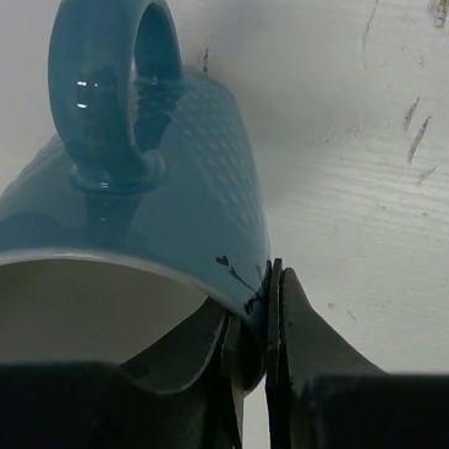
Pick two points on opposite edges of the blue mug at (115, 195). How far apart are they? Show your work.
Real size ≈ 6.6 cm
Edge pixels: (34, 160), (267, 260)
Size in pixels = √((267 - 34)² + (260 - 160)²) = 254 px
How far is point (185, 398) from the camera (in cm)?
6.6
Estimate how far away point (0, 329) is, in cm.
12.9
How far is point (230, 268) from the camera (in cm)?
11.6
